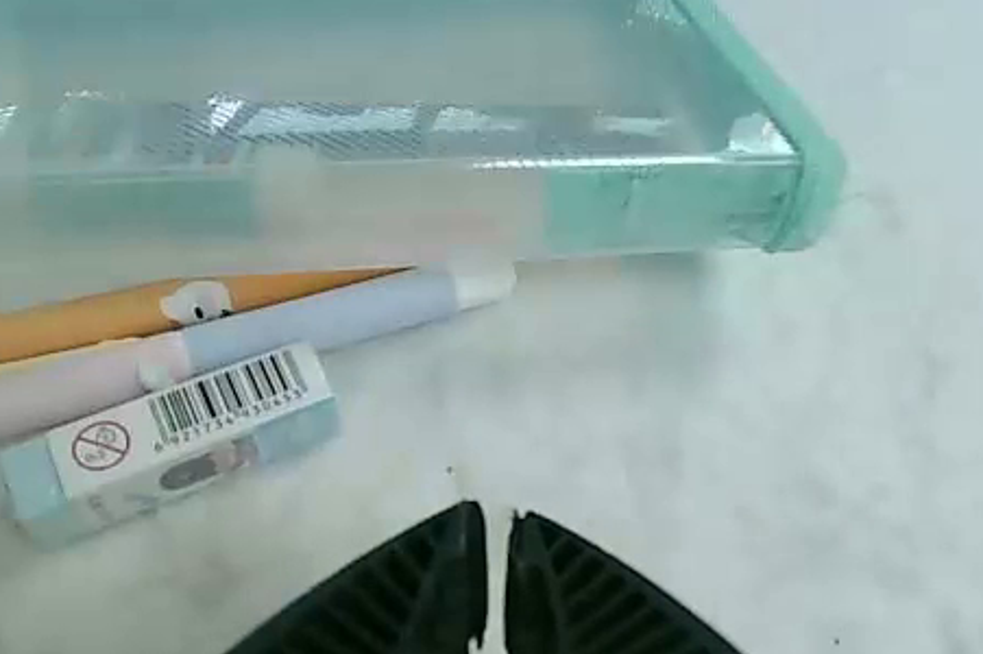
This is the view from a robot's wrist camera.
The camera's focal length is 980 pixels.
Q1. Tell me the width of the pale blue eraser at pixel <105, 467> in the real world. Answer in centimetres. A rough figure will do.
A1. 2

